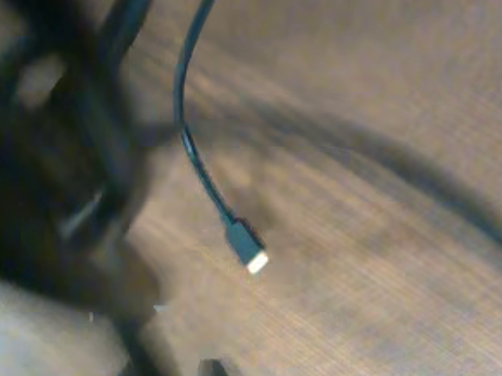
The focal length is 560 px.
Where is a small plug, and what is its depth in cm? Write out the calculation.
Pixel: (244, 240)
Edge pixels: (232, 223), (261, 266)
Apparent span = sqrt((261 - 232)**2 + (266 - 223)**2) = 52 px
True span ~ 2.8 cm
Depth = focal length * true span / apparent span = 560 * 2.8 / 52 = 30.2 cm
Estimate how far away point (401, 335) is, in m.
0.278
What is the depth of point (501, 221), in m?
0.275
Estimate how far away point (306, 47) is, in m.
0.322
